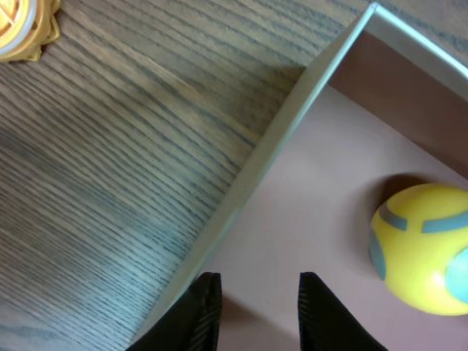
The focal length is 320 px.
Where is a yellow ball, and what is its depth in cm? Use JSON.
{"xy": [444, 253], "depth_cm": 12.3}
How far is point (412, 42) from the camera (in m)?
0.07
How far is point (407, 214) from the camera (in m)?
0.13
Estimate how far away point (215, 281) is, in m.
0.09
